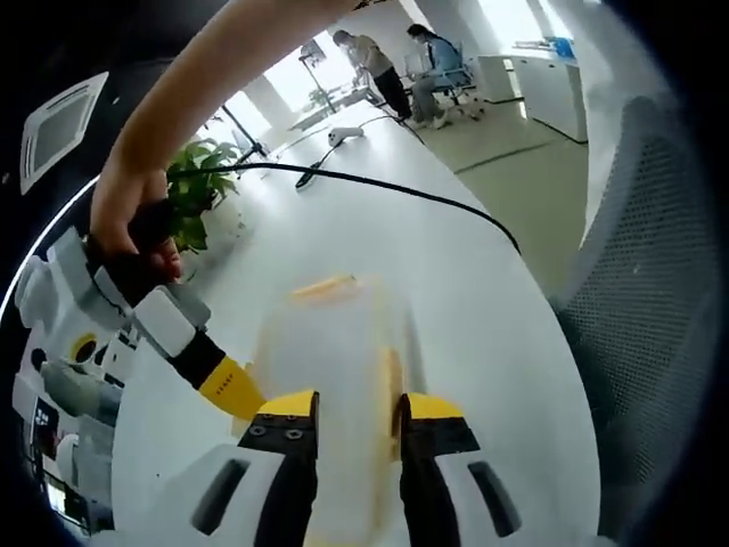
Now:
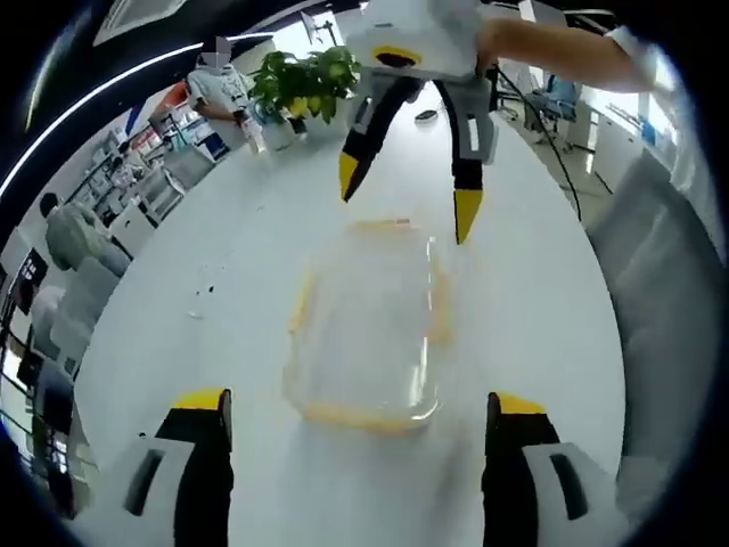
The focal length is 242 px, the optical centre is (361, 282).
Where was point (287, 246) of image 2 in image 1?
[186, 438]
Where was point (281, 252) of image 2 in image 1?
[185, 444]
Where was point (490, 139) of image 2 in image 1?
moved
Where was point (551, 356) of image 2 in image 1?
out of view
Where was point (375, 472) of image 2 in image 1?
out of view
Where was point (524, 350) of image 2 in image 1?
out of view
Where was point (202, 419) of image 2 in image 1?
on the gripper
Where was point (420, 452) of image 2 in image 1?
out of view
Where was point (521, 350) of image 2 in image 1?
out of view
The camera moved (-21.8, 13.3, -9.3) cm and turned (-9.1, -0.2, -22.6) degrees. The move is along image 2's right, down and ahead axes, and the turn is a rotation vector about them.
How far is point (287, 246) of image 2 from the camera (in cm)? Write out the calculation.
Same point in image 1: (186, 438)
Lens distortion: too large to triangulate
Estimated depth ≈ 35.6 cm
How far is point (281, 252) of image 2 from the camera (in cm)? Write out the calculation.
Same point in image 1: (185, 444)
Lens distortion: too large to triangulate
Estimated depth ≈ 35.2 cm
